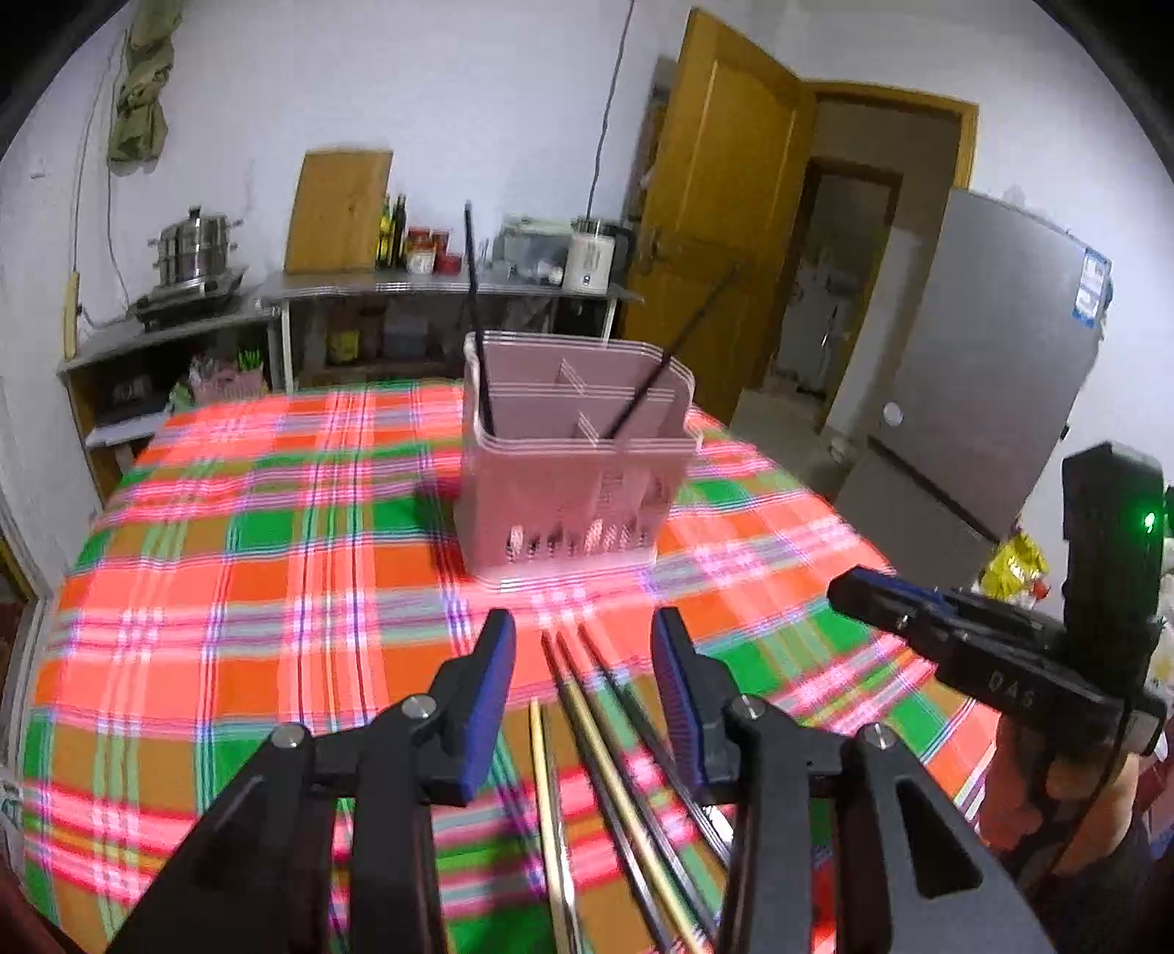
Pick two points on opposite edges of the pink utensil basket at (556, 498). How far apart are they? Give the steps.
Real span: about 17.2 cm
Edge pixels: (570, 576), (585, 339)
Span in the image = sqrt((585 - 570)^2 + (576 - 339)^2) = 237 px
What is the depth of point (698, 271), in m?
1.545
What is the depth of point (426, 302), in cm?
138.6
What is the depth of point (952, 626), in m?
0.116
